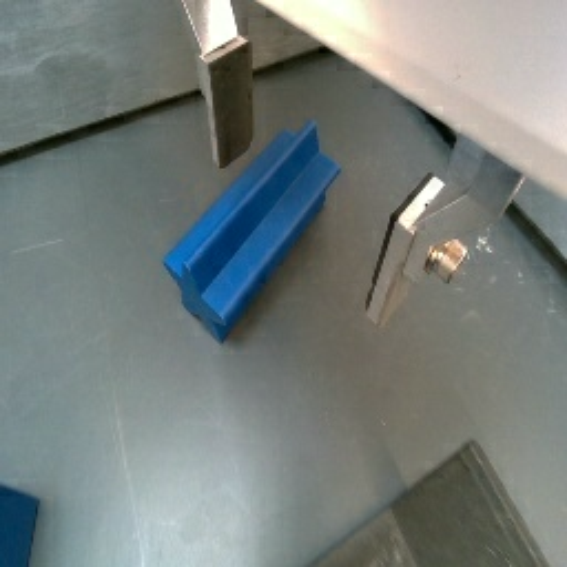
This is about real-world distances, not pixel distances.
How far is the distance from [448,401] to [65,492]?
0.595ft

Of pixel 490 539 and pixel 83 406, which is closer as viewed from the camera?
pixel 490 539

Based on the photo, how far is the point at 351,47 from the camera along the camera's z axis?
0.08 metres

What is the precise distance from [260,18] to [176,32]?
6.6cm

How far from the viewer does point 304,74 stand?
28.9 centimetres

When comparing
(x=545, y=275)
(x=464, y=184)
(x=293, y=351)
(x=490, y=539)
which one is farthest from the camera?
(x=545, y=275)

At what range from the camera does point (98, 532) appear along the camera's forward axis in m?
0.14

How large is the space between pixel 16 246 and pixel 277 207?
0.16 m

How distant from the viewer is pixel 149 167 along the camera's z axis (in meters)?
0.24

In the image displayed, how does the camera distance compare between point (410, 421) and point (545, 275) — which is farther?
point (545, 275)

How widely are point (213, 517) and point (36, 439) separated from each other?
89 millimetres

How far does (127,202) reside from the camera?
0.23m

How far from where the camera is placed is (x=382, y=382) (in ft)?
0.57

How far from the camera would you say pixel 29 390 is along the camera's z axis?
0.563ft

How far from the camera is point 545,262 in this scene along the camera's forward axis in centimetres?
20.8

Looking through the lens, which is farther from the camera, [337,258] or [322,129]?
[322,129]

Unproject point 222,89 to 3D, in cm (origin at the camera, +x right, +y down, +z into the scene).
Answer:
(-2.0, -5.4, 12.7)

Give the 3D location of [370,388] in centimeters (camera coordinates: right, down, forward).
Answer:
(4.7, 3.9, 17.3)

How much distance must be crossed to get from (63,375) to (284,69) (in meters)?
0.24

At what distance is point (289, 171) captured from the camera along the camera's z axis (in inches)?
7.50

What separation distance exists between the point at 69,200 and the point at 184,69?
11.1cm

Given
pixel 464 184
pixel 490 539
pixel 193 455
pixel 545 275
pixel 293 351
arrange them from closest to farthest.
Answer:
1. pixel 464 184
2. pixel 490 539
3. pixel 193 455
4. pixel 293 351
5. pixel 545 275

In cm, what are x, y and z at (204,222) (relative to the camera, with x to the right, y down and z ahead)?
(-3.6, -2.4, 17.5)
